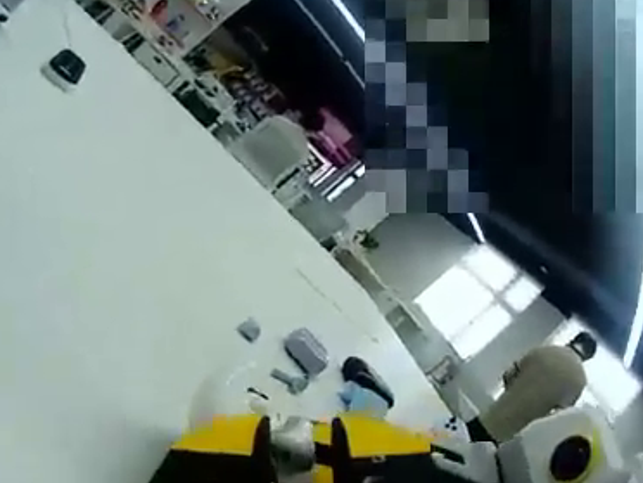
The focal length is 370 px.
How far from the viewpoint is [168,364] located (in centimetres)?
18.3

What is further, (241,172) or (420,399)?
(241,172)

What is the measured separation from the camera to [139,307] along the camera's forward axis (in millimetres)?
196

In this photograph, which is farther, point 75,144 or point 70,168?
point 75,144

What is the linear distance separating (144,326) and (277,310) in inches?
9.08

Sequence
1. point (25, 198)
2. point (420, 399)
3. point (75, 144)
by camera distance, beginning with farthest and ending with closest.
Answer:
point (420, 399), point (75, 144), point (25, 198)

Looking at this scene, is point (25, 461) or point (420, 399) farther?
point (420, 399)

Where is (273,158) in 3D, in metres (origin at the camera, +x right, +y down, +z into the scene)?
(-0.356, -0.627, 2.688)

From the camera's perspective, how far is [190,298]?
10.29 inches

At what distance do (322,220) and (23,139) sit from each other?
121.39 inches

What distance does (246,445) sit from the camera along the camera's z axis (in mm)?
85

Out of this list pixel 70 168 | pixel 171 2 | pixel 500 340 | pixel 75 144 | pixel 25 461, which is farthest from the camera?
pixel 500 340

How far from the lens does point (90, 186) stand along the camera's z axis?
237 mm

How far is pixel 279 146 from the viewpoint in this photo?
2.65 metres

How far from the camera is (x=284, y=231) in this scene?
87.9 centimetres

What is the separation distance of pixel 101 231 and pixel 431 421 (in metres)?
0.71

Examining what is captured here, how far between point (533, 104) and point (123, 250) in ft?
12.50

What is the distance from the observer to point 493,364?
4.25 meters

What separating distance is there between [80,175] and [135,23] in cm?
326.3

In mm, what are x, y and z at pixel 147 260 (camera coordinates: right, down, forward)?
(-126, 14, 243)

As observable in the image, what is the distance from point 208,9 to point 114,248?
3.95m

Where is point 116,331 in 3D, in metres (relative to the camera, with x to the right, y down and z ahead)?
(-0.106, 0.047, 0.164)

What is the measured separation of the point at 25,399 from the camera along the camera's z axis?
8.9 centimetres
